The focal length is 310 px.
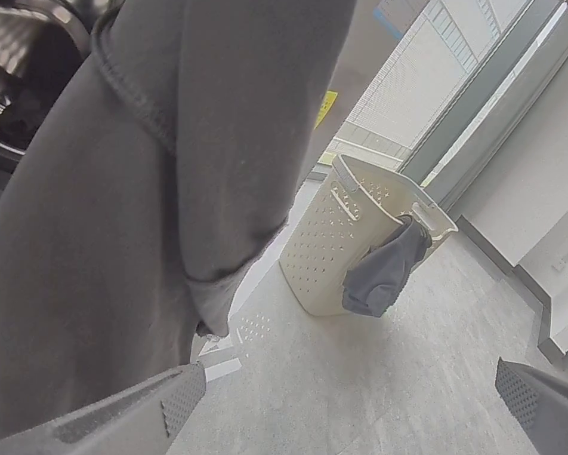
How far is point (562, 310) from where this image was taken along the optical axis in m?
1.429

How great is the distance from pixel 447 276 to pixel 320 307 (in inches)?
37.91

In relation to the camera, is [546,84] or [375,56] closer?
[375,56]

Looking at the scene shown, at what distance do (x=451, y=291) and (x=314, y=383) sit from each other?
0.980m

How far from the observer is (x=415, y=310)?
3.357ft

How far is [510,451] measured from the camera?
0.651 m

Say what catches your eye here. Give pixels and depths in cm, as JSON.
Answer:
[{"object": "cream perforated laundry basket", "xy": [332, 231], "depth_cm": 69.2}]

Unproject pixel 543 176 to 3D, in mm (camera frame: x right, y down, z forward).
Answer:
(1794, -348, 1677)

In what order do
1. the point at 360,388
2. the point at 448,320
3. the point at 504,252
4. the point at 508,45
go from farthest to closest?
the point at 504,252
the point at 508,45
the point at 448,320
the point at 360,388

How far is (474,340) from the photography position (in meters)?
1.049

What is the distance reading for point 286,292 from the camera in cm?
80.3

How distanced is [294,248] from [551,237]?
7.698ft

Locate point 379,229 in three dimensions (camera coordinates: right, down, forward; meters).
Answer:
(0.190, 0.005, 0.599)

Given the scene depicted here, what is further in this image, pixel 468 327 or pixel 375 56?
pixel 468 327

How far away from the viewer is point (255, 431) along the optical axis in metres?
0.495

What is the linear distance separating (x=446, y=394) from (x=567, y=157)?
192.1cm

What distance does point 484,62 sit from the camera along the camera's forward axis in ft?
4.931

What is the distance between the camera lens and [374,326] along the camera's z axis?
0.860 metres
